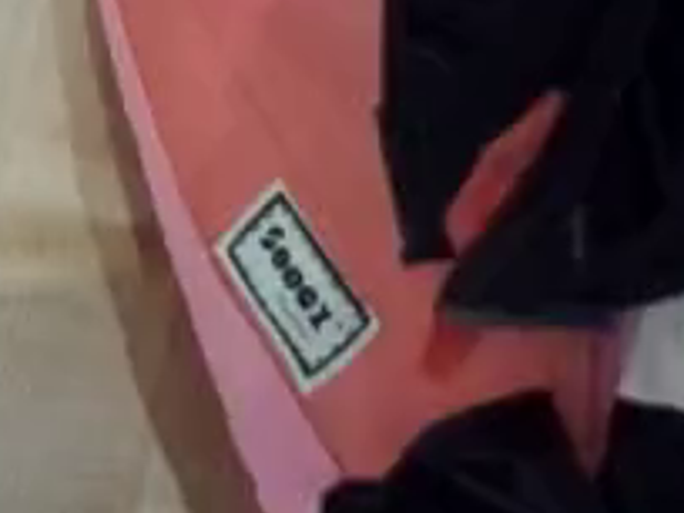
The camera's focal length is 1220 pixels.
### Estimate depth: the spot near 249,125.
about 24.1 centimetres

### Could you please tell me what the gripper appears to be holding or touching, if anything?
Apparently a coral-pink item

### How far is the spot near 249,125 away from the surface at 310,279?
about 4.0 centimetres

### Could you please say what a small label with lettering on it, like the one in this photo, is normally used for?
Showing a brand or name

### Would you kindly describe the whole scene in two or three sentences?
A coral-pink item with a lighter pink edge runs diagonally through the blurry view, with a small white, dark-bordered label on it. Dark, angular shapes, which seem to be parts of the gripper, cover much of the right side and the bottom. A pale beige surface with a brownish band is visible on the left.

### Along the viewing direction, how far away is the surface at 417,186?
about 20.4 centimetres

